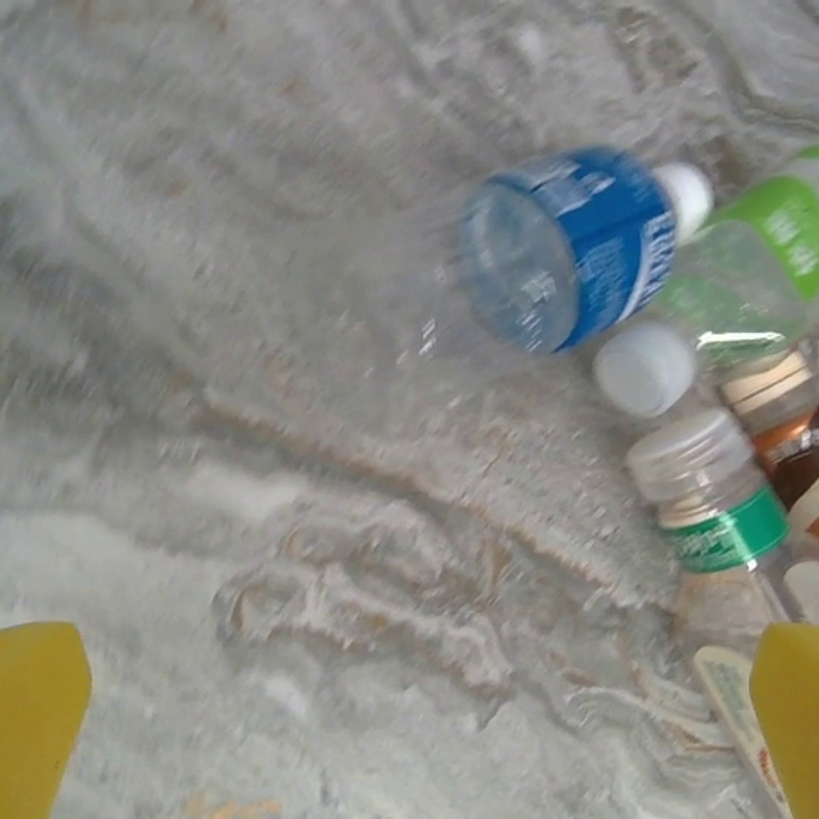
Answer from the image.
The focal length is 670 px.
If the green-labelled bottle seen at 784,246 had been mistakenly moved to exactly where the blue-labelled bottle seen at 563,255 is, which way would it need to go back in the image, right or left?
Right.
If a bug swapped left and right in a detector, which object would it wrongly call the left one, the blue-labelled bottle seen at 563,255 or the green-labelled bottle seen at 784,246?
The green-labelled bottle.
